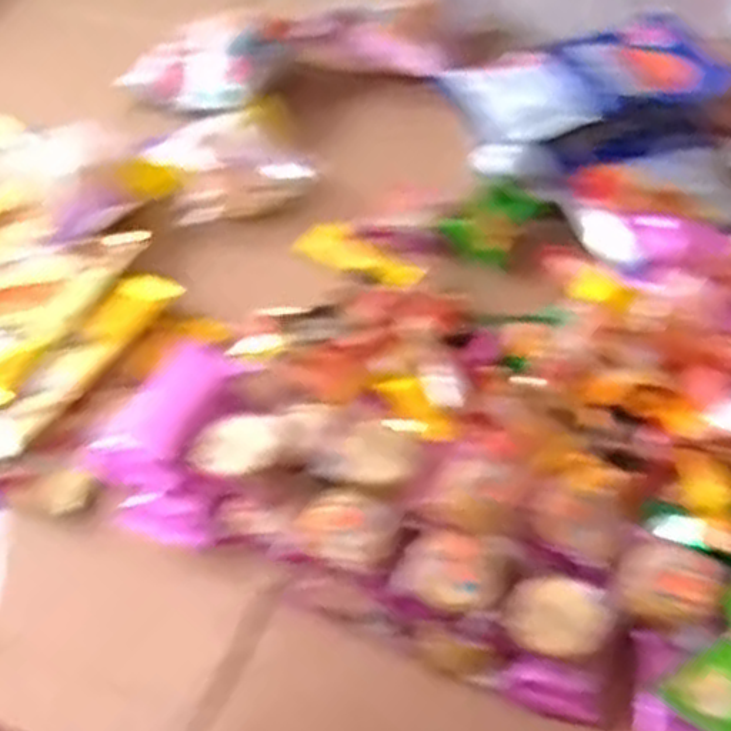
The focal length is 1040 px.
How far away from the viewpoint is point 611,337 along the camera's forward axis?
606 mm

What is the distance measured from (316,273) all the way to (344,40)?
0.645 feet

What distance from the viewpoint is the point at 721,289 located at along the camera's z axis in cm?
62.8

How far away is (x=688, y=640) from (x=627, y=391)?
0.511 ft

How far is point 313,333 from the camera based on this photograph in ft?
2.052

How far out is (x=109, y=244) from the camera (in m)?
0.671

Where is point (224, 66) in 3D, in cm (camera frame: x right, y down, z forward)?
(-10.1, -21.5, 77.0)

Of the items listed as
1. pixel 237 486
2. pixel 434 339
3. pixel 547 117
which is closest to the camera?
pixel 237 486

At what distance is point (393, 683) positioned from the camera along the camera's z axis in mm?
508

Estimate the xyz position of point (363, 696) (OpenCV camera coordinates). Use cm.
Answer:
(-0.1, 16.2, 50.6)

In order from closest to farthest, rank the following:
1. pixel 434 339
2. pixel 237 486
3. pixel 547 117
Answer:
pixel 237 486, pixel 434 339, pixel 547 117

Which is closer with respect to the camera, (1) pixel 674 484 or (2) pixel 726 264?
(1) pixel 674 484

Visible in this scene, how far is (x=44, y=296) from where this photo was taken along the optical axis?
65.2 cm

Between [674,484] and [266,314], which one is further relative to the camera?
[266,314]

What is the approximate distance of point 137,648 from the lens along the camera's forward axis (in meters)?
0.555

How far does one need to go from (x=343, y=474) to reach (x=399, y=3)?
0.402 metres

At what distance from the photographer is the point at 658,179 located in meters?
0.678

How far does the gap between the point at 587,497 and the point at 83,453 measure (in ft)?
0.889

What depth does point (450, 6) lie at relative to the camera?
81.2cm

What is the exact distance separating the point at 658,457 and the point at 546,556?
11.0 cm

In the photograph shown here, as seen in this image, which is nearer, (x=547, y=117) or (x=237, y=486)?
(x=237, y=486)

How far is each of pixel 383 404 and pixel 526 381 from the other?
89mm

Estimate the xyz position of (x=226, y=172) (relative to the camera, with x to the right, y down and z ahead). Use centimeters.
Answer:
(-9.2, -12.9, 70.9)
